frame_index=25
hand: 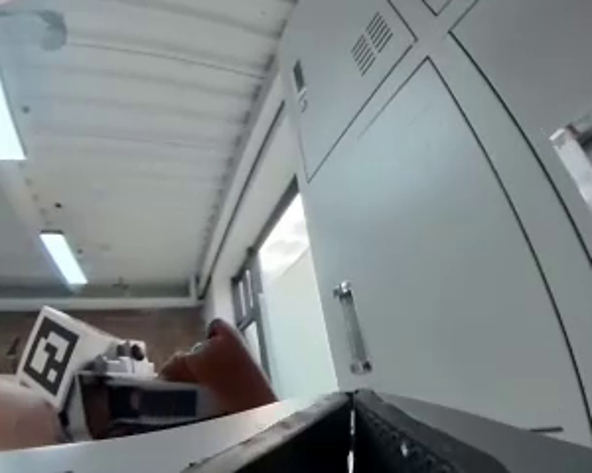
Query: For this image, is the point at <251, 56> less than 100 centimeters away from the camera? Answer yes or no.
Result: No
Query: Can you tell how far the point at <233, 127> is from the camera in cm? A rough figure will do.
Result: 219 centimeters
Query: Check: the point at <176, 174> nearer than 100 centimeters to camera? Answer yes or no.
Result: No
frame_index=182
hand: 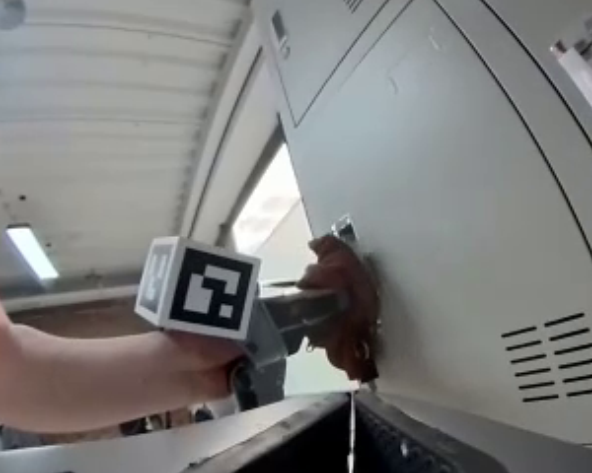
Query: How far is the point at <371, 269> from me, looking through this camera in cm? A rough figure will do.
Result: 31 centimeters
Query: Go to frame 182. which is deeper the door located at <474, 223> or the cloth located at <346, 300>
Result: The cloth
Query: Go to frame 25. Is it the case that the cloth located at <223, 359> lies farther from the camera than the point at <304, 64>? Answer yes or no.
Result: No
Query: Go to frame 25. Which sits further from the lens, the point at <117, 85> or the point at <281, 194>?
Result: The point at <281, 194>
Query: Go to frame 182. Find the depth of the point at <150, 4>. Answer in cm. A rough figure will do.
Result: 135 centimeters
